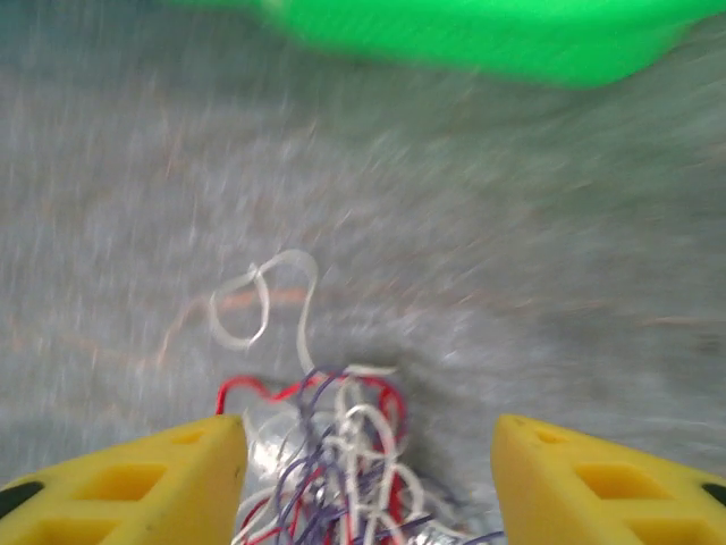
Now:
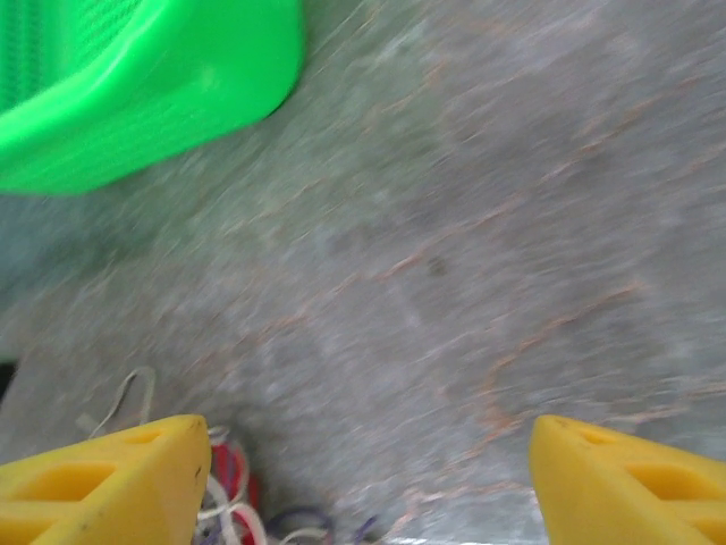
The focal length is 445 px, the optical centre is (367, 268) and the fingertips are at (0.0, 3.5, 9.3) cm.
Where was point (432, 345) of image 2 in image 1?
[662, 414]
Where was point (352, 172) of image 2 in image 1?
[654, 198]
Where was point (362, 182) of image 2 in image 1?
[662, 215]
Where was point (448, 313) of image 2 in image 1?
[696, 395]
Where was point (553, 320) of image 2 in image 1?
out of view
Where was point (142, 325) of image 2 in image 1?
[322, 213]
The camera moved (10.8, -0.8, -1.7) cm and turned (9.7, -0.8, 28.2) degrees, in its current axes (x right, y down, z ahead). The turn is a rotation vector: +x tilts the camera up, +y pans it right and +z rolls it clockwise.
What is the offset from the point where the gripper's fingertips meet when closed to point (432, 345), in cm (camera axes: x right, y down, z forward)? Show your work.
In image 1: (662, 414)
Lens distortion: small
Without the rotation = (662, 414) rotated by (-9.7, 0.8, -28.2) degrees = (738, 329)
Shift in x = 738 − 432 = 306 px
Pixels from centre = 738 − 367 = 371 px
Depth = (focal length × move right − pixels from centre × move ahead) / shift = (445 × 10.8 − 371 × (-1.7)) / 306 = (4806 − (-630.7)) / 306 = 5436.7 / 306 = 17.8 cm
Right of the camera = (x − centre x) × depth / focal length = (432 − 367) × 17.8 / 445 = 2.6 cm
Down from the camera = (y − centre y) × depth / focal length = (345 − 268) × 17.8 / 445 = 3.1 cm
From the fingertips = (right, down, depth) − fingertips = (2.6, 3.1, 17.8) − (0.0, 3.5, 9.3) = (2.6, -0.4, 8.5) cm
Between the fingers? no
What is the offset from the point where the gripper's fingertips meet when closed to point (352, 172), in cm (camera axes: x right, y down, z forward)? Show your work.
In image 1: (654, 198)
Lens distortion: small
Without the rotation = (654, 198) rotated by (-9.7, 0.8, -28.2) degrees = (604, 146)
Shift in x = 604 − 352 = 252 px
Pixels from centre = 604 − 367 = 237 px
Depth = (focal length × move right − pixels from centre × move ahead) / shift = (445 × 10.8 − 237 × (-1.7)) / 252 = (4806 − (-402.9)) / 252 = 5208.9 / 252 = 20.7 cm
Right of the camera = (x − centre x) × depth / focal length = (352 − 367) × 20.7 / 445 = -0.7 cm
Down from the camera = (y − centre y) × depth / focal length = (172 − 268) × 20.7 / 445 = -4.5 cm
From the fingertips = (right, down, depth) − fingertips = (-0.7, -4.5, 20.7) − (0.0, 3.5, 9.3) = (-0.7, -8.0, 11.4) cm
Between the fingers? no
